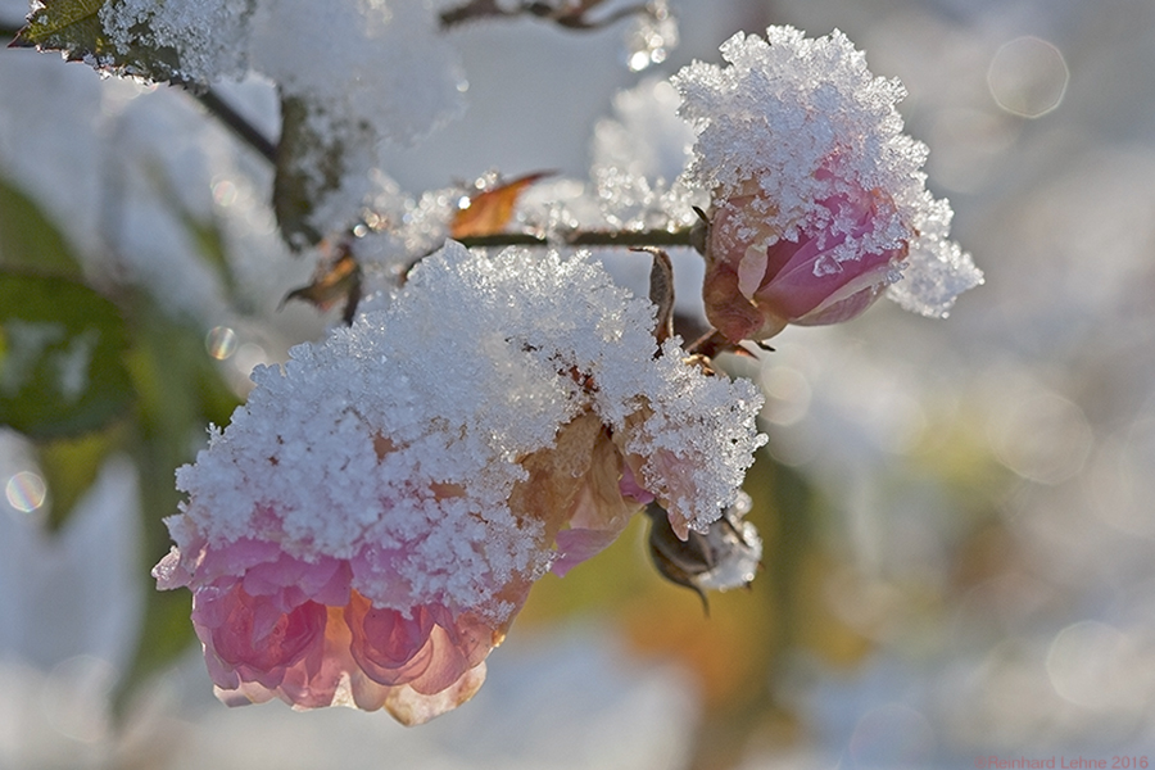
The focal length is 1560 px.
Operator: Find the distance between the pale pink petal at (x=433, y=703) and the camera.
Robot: 7.6 inches
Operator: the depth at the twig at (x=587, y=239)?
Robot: 8.6 inches
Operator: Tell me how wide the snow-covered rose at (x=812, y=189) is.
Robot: 1.4 inches
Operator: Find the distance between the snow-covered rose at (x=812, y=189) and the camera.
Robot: 7.2 inches
